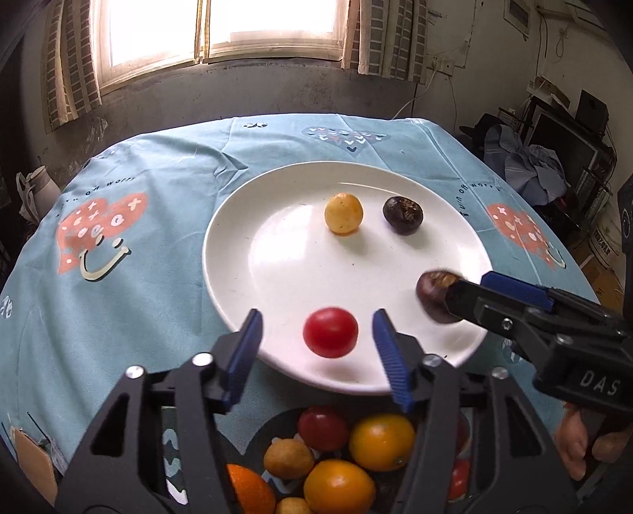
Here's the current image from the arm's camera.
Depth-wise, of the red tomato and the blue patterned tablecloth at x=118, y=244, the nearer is the red tomato.
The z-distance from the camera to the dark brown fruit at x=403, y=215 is 230 mm.
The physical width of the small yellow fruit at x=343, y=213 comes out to 36 mm.
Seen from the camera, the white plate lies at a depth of 236 mm.
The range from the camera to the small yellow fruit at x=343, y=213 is 216 mm.
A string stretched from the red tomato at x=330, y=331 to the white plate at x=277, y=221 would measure 141 mm.
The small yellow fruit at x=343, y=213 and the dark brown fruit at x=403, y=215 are 64 mm apart.
